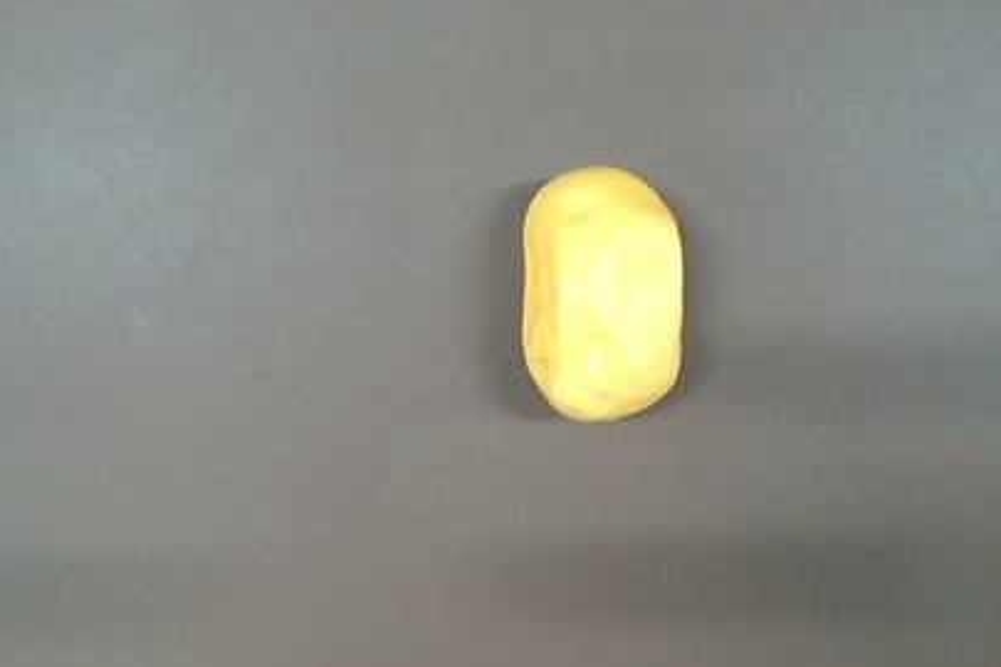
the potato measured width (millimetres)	57
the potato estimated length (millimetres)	90
